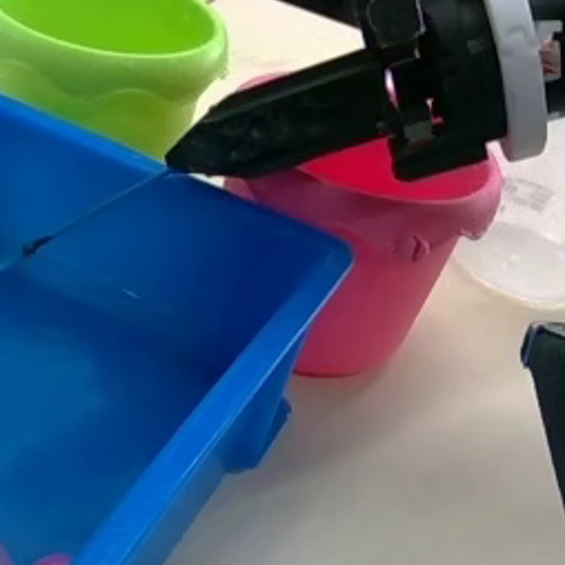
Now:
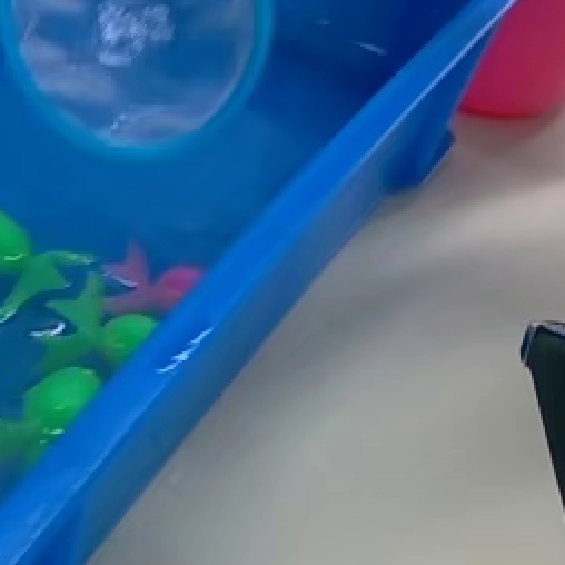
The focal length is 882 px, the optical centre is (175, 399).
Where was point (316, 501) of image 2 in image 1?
out of view
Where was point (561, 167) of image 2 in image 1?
[393, 426]
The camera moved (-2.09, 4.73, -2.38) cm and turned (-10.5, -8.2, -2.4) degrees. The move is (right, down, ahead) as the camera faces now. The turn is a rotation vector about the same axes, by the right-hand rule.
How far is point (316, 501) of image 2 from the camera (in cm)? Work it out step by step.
In image 1: out of view, so can't triangulate
Depth: about 23.4 cm
